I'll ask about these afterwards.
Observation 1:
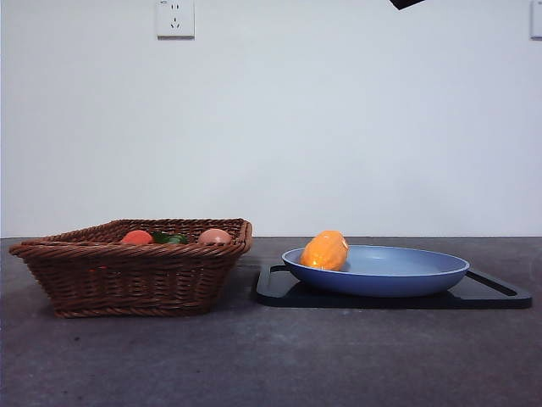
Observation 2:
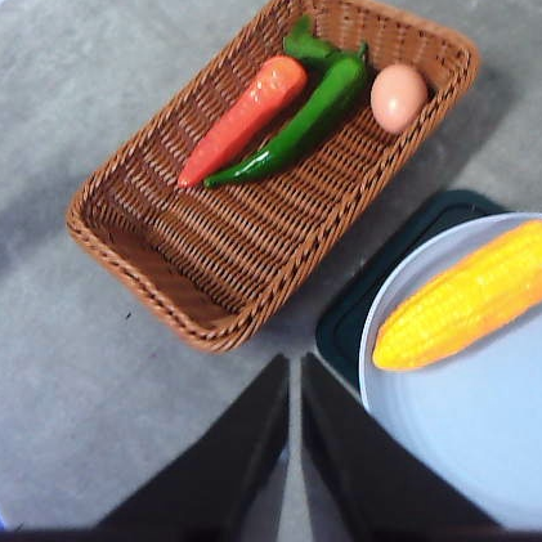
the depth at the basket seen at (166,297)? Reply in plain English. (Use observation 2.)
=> 0.378 m.
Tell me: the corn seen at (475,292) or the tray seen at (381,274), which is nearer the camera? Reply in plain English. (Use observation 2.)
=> The corn is nearer.
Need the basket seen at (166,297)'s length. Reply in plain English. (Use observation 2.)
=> Approximately 0.287 m.
